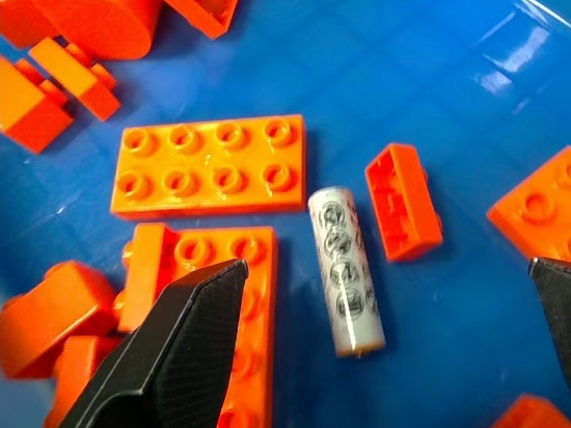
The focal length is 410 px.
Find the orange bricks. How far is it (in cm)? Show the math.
Pixel: (210, 165)
Endpoints: (116, 172), (303, 162)
Span in pixels = √((303 − 116)² + (172 − 162)²) = 187 px
Actual span ≈ 6.0 cm
Distance = focal length × actual span ÷ span in pixels = 410 × 6.0 ÷ 187 = 13.2 cm
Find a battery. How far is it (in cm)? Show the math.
Pixel: (345, 268)
Endpoints: (327, 188), (362, 353)
Span in pixels = √((362 − 327)² + (353 − 188)²) = 169 px
Actual span ≈ 4.8 cm
Distance = focal length × actual span ÷ span in pixels = 410 × 4.8 ÷ 169 = 11.6 cm
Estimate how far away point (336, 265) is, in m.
0.115
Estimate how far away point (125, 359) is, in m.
0.062
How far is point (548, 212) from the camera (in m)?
0.113
